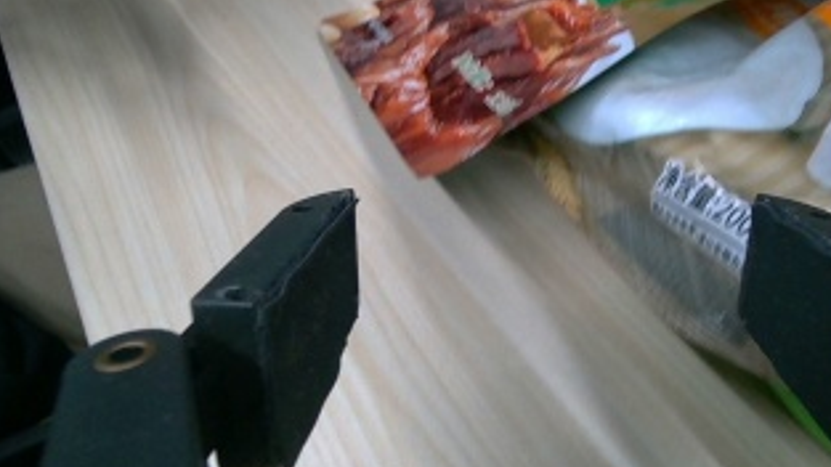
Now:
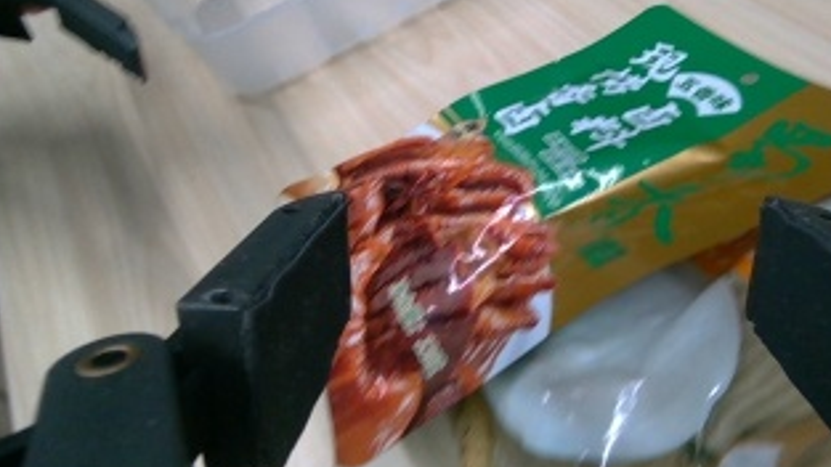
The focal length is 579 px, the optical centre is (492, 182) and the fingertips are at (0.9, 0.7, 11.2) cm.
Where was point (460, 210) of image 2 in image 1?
[516, 5]
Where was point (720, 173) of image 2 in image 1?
out of view
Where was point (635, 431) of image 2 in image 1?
[736, 110]
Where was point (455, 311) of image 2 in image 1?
[523, 73]
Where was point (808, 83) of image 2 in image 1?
out of view
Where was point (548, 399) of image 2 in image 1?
[641, 98]
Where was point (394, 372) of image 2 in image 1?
[466, 120]
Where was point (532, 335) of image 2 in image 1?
[615, 55]
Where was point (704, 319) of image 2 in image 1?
[787, 44]
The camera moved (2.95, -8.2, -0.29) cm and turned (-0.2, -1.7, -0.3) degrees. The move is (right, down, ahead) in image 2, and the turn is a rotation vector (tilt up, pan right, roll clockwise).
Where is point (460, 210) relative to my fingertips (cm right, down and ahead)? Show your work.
In image 1: (516, 5)
Lens distortion: small
Corrected for the turn = (516, 5) rotated by (0.2, 1.7, 0.3) degrees = (534, 3)
Disparity in y = 3 - 210 = -207 px
Pixels from centre = 3 - 182 = -179 px
Depth = (focal length * move down - pixels from centre * move ahead) / disparity = (579 * (-8.2) - (-179) * (-0.29)) / (-207) = (-4747.8 - 51.91) / (-207) = -4799.71 / (-207) = 23.2 cm
Right of the camera = (x - centre x) * depth / focal length = (460 - 492) * 23.2 / 579 = -1.3 cm
Down from the camera = (y - centre y) * depth / focal length = (210 - 182) * 23.2 / 579 = 1.1 cm
From the fingertips = (right, down, depth) - fingertips = (-1.3, 1.1, 23.2) - (0.9, 0.7, 11.2) = (-2.2, 0.4, 12.0) cm
Is that point where the fingertips would close? no
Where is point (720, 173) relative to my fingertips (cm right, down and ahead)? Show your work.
In image 1: out of view, so can't triangulate
Depth ≈ 21.8 cm
Right of the camera = (x - centre x) * depth / focal length = (720 - 492) * 21.8 / 579 = 8.6 cm
Down from the camera = (y - centre y) * depth / focal length = (173 - 182) * 21.8 / 579 = -0.3 cm
From the fingertips = (right, down, depth) - fingertips = (8.6, -0.3, 21.8) - (0.9, 0.7, 11.2) = (7.7, -1.0, 10.6) cm
Is that point where the fingertips would close? no
